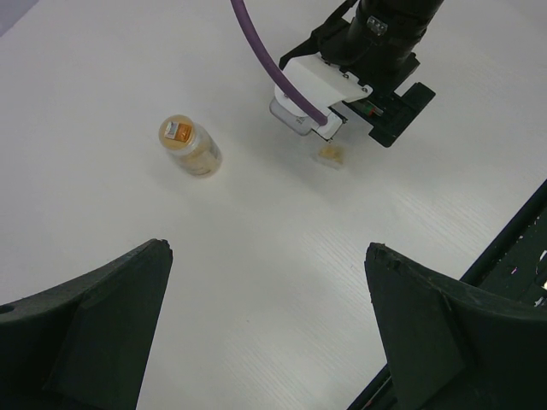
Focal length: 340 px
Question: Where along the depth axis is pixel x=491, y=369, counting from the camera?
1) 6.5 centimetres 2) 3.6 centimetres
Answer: 1

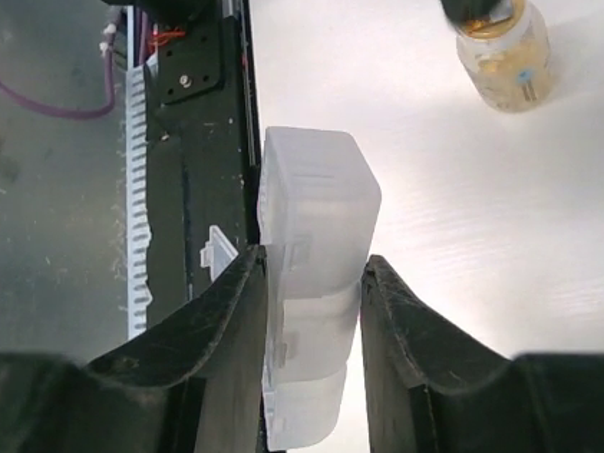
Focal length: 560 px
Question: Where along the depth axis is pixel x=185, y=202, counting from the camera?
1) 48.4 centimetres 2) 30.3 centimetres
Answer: 1

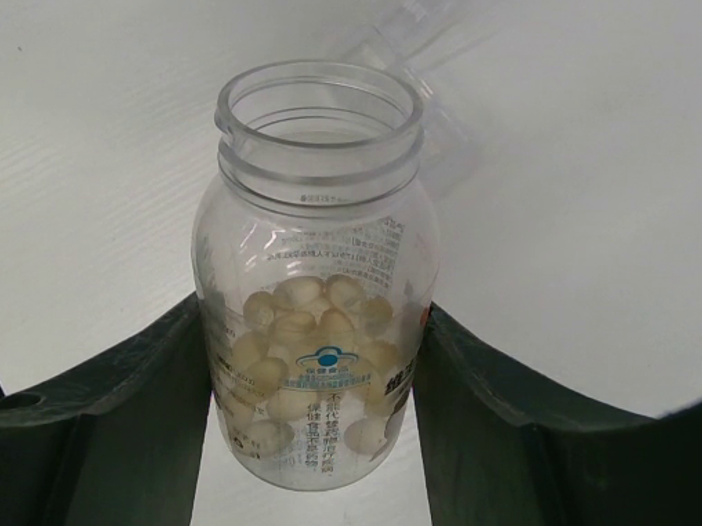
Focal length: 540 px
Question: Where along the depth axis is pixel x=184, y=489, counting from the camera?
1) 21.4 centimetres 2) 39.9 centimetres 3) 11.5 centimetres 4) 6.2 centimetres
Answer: 3

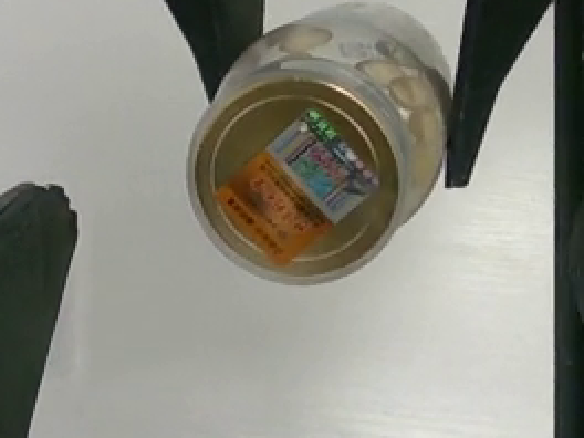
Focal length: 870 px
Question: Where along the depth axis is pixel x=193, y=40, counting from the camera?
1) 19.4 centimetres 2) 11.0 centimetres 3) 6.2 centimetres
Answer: 1

